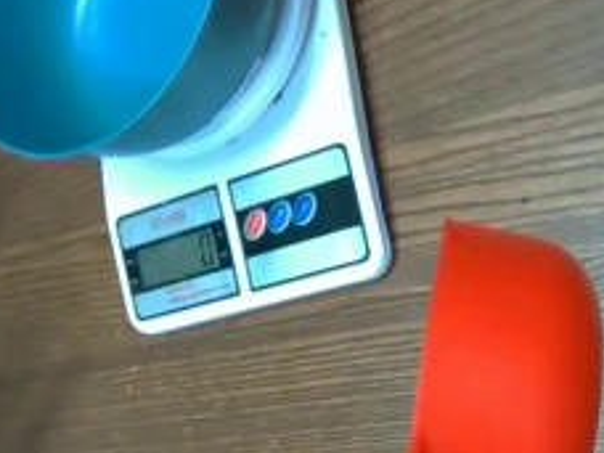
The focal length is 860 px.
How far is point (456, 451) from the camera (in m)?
0.121
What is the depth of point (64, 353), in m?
0.487
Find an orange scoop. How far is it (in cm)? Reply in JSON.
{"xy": [509, 369], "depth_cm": 12.3}
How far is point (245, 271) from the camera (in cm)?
41.6
